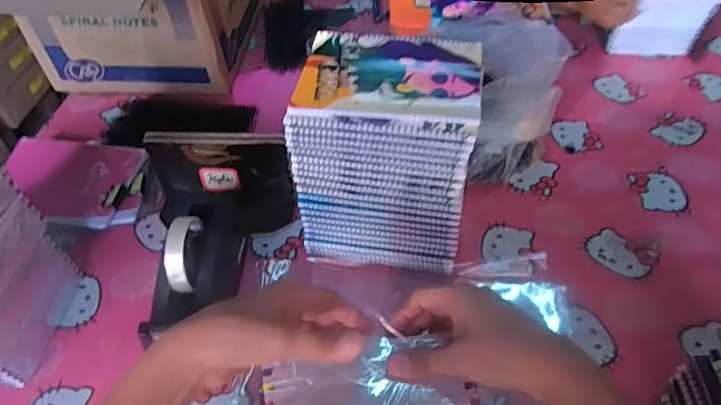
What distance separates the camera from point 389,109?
0.530 meters

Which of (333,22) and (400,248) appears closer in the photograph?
(400,248)

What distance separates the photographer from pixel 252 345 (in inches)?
13.74

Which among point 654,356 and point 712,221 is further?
point 712,221

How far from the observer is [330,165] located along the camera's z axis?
1.950ft

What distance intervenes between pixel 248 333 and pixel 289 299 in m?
0.055

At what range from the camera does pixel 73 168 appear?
2.671 feet

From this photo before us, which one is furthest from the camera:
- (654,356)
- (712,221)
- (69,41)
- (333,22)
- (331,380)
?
(333,22)

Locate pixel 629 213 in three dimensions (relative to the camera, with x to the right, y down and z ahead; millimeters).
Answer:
(387, 15, 740)

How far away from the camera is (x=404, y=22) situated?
3.571 ft

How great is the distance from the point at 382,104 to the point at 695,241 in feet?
1.585

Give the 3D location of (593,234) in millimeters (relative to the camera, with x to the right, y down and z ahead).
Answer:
(324, 45, 715)

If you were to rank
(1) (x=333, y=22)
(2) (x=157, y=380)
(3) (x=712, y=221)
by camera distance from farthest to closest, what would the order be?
(1) (x=333, y=22), (3) (x=712, y=221), (2) (x=157, y=380)

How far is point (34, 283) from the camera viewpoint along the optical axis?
0.608 meters

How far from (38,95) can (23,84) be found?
2.80 inches

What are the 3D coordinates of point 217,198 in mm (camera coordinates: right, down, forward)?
(-217, -7, 784)

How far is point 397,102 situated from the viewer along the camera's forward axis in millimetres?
536

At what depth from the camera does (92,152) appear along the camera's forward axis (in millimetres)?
838

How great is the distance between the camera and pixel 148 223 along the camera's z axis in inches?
30.09

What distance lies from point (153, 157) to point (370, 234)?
0.343 meters

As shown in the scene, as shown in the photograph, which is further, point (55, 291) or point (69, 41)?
point (69, 41)

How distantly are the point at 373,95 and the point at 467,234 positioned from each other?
271mm

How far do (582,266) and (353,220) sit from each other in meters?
0.312
